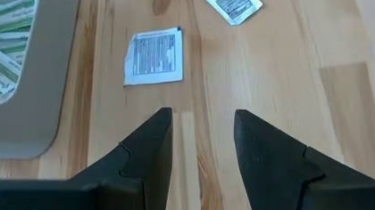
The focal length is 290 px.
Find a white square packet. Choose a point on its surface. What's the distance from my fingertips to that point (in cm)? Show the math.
Where the fingertips would meet: at (208, 126), depth ≈ 11.0 cm
White square packet: at (155, 57), depth ≈ 24.7 cm
Ahead = object depth − fingertip depth = 24.7 − 11.0 = 13.7 cm
Right of the fingertips ≈ -3.3 cm
Down from the fingertips ≈ -3.5 cm
Straight-line distance = √(ahead² + right² + down²) = √(13.7² + (-3.3)² + (-3.5)²) = 14.5 cm
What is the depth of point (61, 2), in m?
0.261
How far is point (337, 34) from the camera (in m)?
0.215
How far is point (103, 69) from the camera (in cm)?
25.6
